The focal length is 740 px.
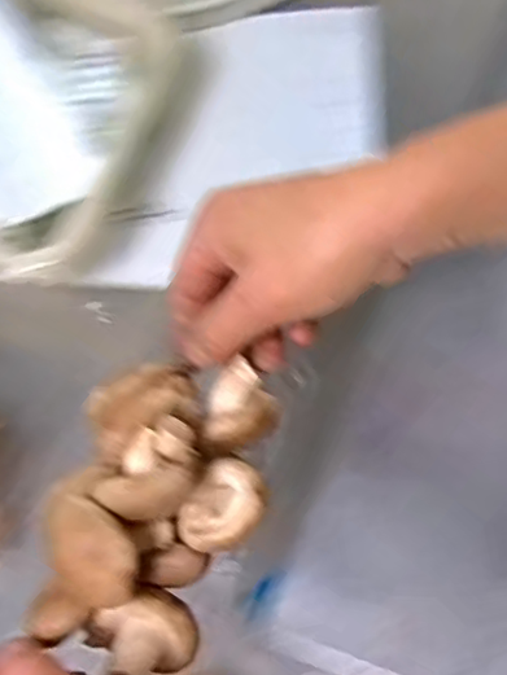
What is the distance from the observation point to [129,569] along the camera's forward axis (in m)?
0.294

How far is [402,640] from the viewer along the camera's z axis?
35.3 centimetres

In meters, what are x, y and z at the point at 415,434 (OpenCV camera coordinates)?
(0.090, 0.055, 0.392)

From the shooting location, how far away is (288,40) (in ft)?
2.538

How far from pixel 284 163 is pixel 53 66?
0.203 metres

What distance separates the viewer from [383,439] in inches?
15.57

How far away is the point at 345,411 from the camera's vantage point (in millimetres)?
400

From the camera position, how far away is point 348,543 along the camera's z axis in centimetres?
38.0

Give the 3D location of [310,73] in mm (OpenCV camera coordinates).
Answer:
(62, -244, 750)

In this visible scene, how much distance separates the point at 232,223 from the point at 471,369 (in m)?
0.156

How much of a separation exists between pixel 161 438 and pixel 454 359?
166 mm

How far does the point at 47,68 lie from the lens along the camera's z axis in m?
0.670

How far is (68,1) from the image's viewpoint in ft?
2.330

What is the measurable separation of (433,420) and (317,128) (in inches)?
16.21

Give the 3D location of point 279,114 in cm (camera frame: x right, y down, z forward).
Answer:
(3.2, -20.7, 75.7)

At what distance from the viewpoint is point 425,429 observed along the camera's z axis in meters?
0.391
